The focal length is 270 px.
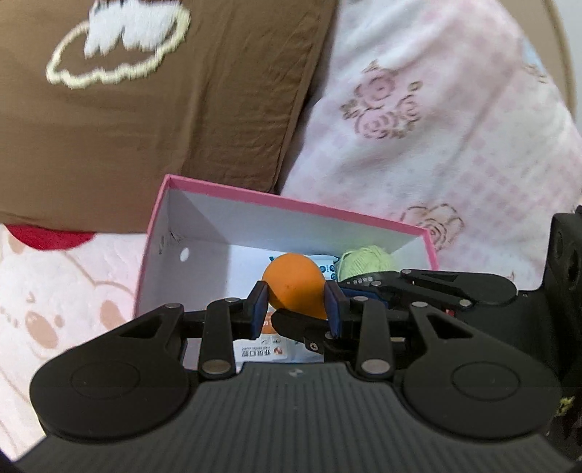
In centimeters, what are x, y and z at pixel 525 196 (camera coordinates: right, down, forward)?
(30.8, -3.7, 26.2)

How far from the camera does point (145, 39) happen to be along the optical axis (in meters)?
0.15

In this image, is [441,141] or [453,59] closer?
[453,59]

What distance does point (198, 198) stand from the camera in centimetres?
22.3

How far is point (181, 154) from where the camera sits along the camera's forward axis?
0.20m

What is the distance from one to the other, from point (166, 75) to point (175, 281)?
0.20 meters

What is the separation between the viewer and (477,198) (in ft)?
0.91

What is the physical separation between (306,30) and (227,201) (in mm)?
165

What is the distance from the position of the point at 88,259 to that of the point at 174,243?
10.2 centimetres

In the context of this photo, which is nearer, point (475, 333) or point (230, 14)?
point (475, 333)

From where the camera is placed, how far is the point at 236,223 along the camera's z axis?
0.26m

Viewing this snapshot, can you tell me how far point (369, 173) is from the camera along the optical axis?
272mm

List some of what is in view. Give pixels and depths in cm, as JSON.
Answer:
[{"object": "pink cardboard box", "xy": [291, 207], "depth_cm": 24.0}, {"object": "orange teardrop-shaped sponge", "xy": [295, 286], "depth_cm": 14.4}]

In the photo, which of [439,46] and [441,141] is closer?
[439,46]

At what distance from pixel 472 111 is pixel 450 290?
18.4 cm

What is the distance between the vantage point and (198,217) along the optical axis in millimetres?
250

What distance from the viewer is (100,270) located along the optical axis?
22.9 centimetres

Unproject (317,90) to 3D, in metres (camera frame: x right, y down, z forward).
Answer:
(0.024, -0.138, 0.257)
